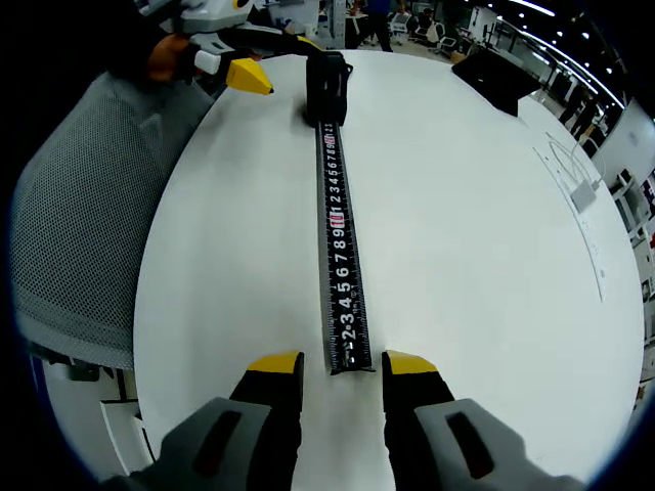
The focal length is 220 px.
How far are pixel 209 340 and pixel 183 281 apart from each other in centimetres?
5.5

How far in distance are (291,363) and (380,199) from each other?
0.465 ft

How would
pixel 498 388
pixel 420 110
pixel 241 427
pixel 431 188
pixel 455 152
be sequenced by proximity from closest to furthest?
pixel 241 427 → pixel 498 388 → pixel 431 188 → pixel 455 152 → pixel 420 110

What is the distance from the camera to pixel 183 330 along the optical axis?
0.431 feet

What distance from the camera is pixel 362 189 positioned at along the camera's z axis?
0.182m

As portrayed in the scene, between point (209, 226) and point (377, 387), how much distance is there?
0.604 feet

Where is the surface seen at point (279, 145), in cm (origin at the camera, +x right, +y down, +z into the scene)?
(-6.1, -11.4, 21.0)

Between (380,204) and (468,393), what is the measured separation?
168mm

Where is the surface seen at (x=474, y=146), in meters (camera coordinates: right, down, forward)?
(0.181, -0.137, 0.218)

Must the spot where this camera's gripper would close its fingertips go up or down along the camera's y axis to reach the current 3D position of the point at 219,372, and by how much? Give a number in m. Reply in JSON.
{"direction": "down", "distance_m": 0.025}

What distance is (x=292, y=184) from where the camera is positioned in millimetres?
185

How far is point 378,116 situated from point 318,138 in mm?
96

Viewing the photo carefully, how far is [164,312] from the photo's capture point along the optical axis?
0.447 feet

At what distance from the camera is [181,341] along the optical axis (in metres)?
0.128

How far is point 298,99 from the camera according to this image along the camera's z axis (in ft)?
0.849

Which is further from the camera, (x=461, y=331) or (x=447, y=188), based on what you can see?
(x=447, y=188)

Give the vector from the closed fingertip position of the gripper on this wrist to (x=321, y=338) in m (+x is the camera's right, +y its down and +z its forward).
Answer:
(-0.013, -0.005, 0.008)

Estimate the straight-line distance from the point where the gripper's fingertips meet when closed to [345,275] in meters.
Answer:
0.048

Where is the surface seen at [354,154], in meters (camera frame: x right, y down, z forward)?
(0.019, -0.096, 0.201)

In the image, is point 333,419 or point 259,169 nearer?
point 333,419

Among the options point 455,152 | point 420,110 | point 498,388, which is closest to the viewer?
point 498,388

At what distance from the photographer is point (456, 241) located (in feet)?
0.528

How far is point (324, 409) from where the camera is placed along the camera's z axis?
0.370 feet

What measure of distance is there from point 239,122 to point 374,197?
0.724 feet

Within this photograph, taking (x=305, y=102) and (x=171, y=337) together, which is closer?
(x=171, y=337)

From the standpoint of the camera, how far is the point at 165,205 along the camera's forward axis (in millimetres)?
183

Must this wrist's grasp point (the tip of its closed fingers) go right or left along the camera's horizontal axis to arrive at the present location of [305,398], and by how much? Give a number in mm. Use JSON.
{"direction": "left", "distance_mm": 24}
